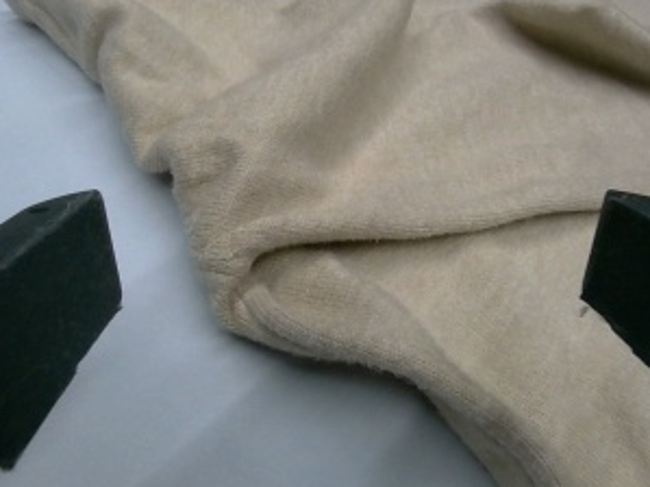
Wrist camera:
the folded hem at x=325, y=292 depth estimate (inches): 5.2
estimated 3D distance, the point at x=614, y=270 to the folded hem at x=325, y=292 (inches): 2.9
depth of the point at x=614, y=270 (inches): 3.2
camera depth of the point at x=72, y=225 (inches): 2.9
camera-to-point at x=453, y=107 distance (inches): 8.5
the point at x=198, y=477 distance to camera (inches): 4.4
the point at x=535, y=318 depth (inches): 5.8
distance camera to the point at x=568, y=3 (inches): 10.0
